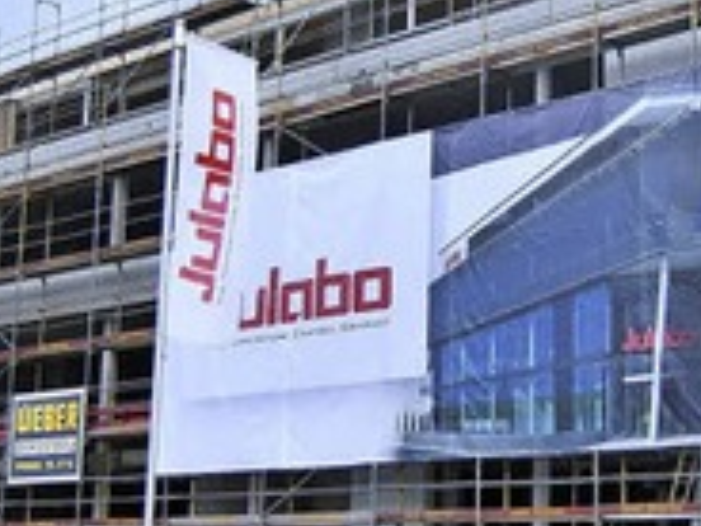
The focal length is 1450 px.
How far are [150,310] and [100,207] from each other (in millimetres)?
3130

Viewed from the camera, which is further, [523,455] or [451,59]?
[451,59]

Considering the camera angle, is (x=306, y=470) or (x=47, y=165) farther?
(x=47, y=165)

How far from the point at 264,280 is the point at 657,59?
700 centimetres

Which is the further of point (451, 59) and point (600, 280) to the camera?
point (451, 59)

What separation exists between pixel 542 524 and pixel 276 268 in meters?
6.00

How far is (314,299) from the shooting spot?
22537mm

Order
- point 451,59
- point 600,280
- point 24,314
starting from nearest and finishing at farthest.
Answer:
point 600,280 < point 451,59 < point 24,314

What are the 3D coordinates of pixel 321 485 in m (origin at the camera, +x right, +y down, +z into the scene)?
(-0.48, 3.79, 24.38)

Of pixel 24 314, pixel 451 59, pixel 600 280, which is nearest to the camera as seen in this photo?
pixel 600 280

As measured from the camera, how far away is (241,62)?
21939 mm

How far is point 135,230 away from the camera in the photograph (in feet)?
101

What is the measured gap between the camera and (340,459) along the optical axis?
21.6m

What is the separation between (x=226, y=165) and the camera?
21237 millimetres

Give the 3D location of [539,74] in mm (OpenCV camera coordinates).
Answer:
(3041, -2998, 23419)

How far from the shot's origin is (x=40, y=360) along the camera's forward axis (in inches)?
1238

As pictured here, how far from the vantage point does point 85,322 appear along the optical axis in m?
30.0

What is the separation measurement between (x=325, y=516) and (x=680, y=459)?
21.3 feet

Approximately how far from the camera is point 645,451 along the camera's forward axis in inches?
759

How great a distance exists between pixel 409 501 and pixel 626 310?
18.3 ft

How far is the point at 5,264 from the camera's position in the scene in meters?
33.9

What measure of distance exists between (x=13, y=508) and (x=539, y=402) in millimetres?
15104

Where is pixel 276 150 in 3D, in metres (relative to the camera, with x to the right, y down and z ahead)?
(-1.36, -2.06, 27.46)
